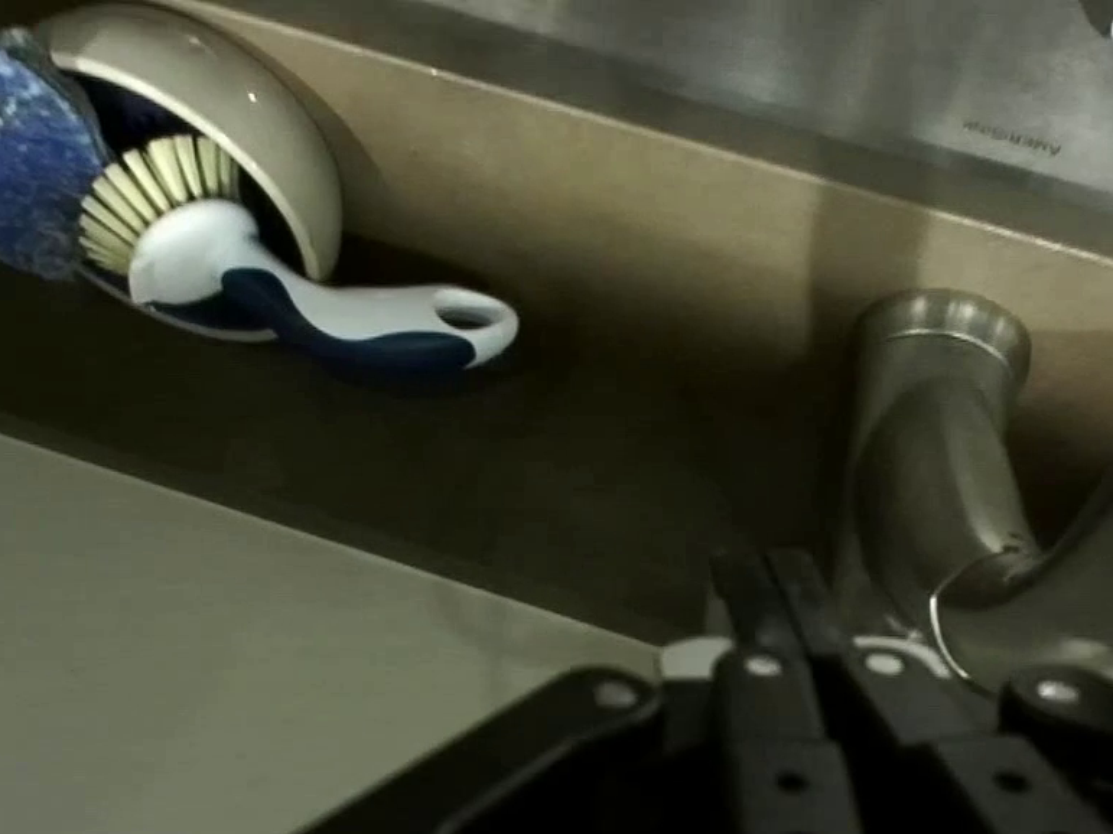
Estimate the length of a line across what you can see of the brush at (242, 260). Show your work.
Actual span ≈ 13.6 cm
Edges: (97, 179), (444, 372)
Span in the image = sqrt((444 - 97)^2 + (372 - 179)^2) = 397 px
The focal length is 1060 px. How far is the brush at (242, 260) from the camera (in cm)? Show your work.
Distance = focal length * actual span / span in the image = 1060 * 13.6 / 397 = 36.3 cm
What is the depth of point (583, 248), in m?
0.40
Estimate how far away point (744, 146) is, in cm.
34.2
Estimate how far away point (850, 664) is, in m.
0.13
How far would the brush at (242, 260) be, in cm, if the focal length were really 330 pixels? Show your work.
Distance = focal length * actual span / span in the image = 330 * 13.6 / 397 = 11.3 cm
